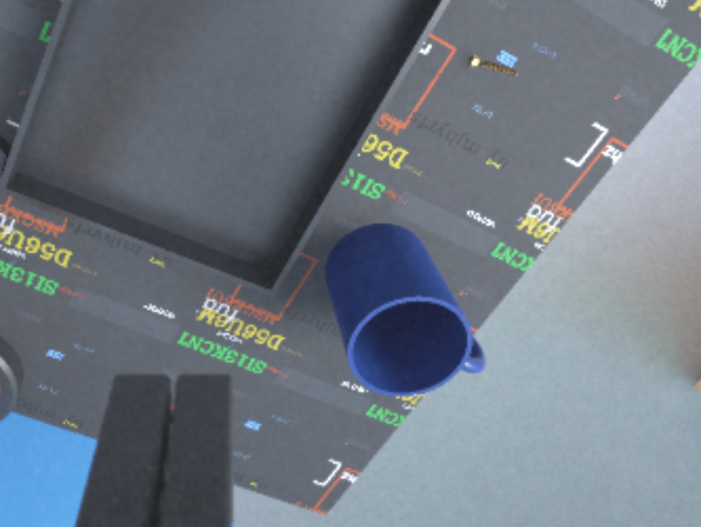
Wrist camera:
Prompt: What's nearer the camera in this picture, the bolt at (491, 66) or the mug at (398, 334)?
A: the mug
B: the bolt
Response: B

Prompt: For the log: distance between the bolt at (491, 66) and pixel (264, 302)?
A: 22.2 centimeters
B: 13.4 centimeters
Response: A

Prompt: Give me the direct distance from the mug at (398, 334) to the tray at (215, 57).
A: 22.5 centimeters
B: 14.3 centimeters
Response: A

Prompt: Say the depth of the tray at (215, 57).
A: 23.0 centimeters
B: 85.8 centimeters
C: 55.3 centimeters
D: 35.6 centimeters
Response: D

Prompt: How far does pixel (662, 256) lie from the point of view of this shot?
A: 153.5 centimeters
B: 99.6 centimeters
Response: A

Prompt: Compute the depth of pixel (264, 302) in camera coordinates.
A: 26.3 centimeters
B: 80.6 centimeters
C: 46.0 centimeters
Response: C

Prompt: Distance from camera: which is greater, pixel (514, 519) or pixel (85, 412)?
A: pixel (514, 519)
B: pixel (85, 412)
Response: A

